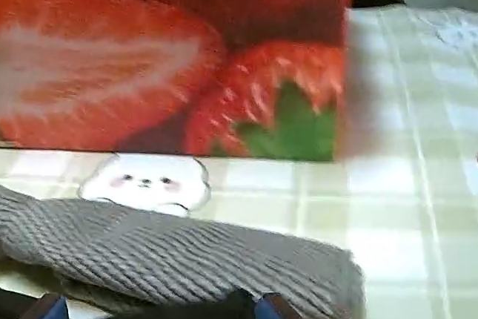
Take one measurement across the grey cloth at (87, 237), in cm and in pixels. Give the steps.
Physical span ~ 4.2 cm
Endpoints: (78, 297), (94, 201)
Span in the image = sqrt((94 - 78)**2 + (297 - 201)**2) = 97 px
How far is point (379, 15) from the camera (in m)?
0.470
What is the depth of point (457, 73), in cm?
35.8
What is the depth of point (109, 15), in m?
0.273
